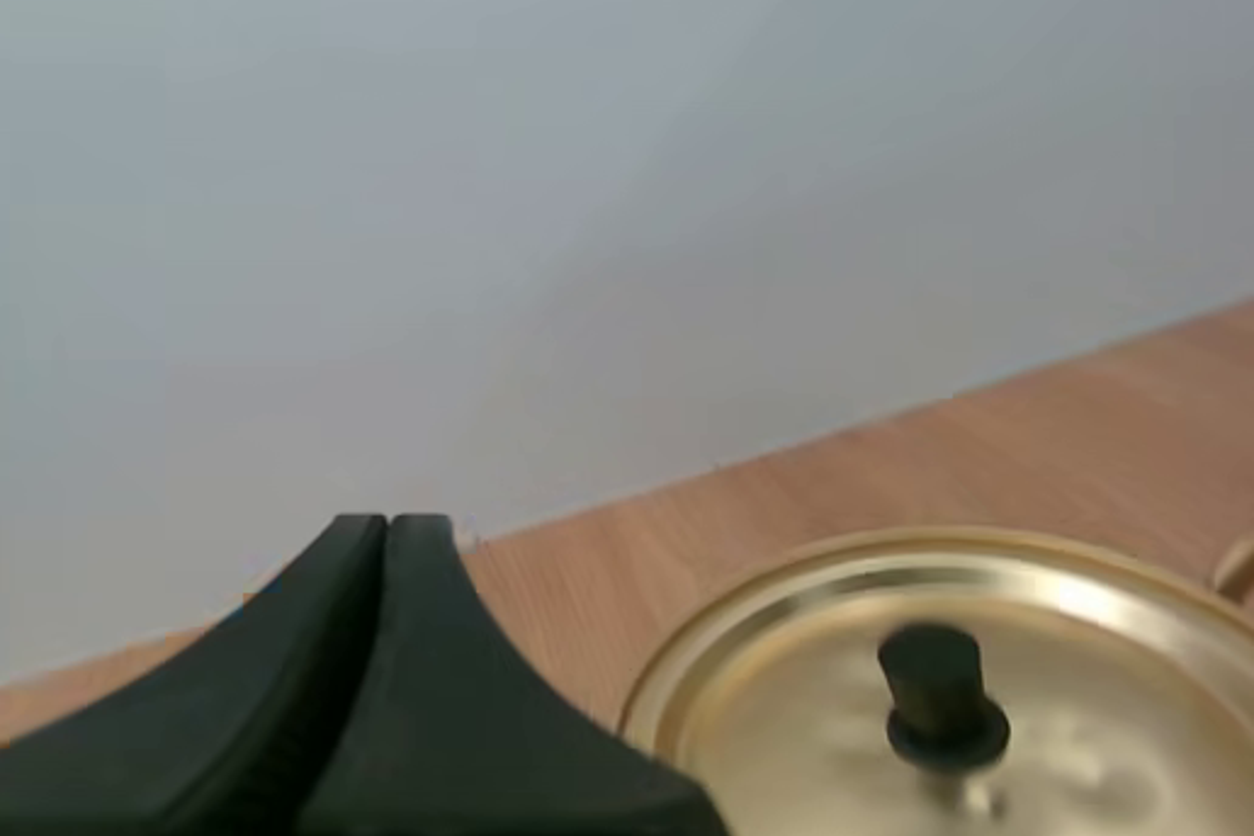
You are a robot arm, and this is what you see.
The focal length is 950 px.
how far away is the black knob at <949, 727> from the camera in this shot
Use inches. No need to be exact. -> 8
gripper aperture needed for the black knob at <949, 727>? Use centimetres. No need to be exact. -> 2
